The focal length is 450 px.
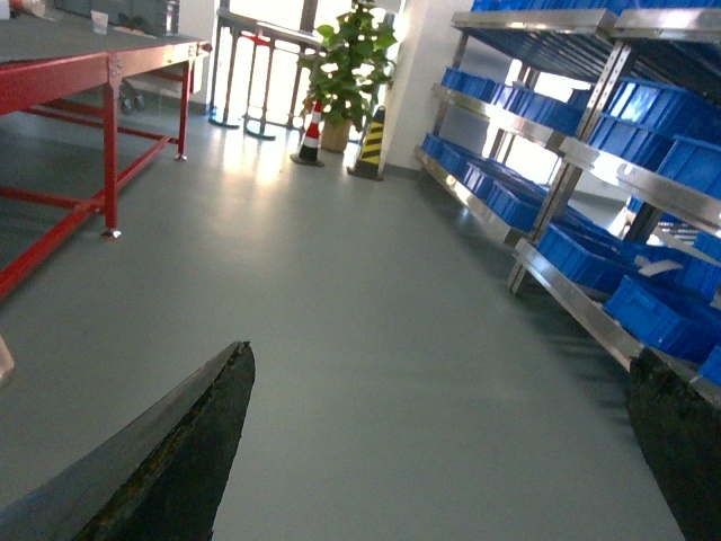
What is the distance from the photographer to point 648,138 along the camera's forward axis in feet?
5.838

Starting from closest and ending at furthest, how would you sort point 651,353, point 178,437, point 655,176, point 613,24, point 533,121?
point 178,437 < point 651,353 < point 655,176 < point 613,24 < point 533,121

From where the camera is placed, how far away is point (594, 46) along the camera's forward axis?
242.3 cm

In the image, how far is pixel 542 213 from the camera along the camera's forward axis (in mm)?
2499

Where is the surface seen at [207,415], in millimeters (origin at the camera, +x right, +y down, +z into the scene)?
(-30, 25, 83)

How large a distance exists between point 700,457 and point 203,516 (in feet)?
0.307

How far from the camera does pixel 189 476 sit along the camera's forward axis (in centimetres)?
7.9

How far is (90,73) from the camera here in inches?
61.55

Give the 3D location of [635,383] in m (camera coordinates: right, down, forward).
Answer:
(0.055, 0.022, 0.093)

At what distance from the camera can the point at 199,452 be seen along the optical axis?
0.081 m

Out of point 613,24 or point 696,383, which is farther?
point 613,24

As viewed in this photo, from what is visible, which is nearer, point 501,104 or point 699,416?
point 699,416

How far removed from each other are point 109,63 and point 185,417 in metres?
2.083

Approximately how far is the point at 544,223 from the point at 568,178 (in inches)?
10.55

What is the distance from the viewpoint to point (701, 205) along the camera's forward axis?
1.488 metres

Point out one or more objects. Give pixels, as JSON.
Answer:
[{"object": "potted plant", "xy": [355, 55]}, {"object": "red-framed table", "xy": [68, 79]}]

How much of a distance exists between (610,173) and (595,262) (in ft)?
1.309

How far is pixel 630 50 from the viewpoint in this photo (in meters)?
2.034
